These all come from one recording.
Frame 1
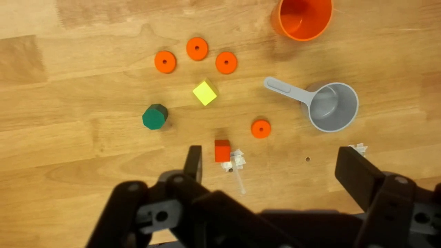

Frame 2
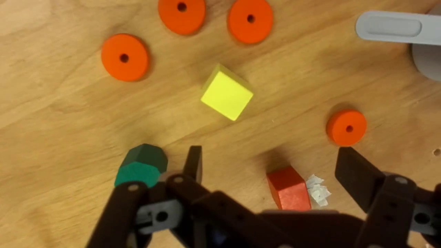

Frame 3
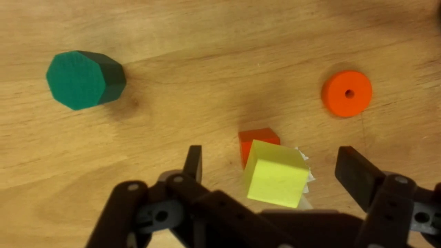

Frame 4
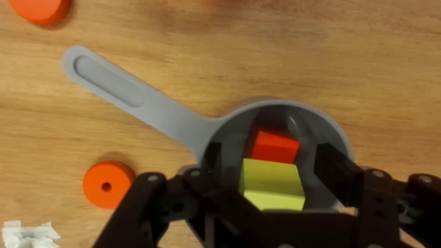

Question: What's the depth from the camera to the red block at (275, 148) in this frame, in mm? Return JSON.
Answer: {"answer_mm": 169}

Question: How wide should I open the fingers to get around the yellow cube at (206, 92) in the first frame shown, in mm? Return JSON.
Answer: {"answer_mm": 36}

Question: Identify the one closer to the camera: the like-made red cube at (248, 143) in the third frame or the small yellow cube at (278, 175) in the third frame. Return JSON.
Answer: {"answer": "small yellow cube"}

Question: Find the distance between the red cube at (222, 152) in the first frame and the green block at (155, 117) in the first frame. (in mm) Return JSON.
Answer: {"answer_mm": 135}

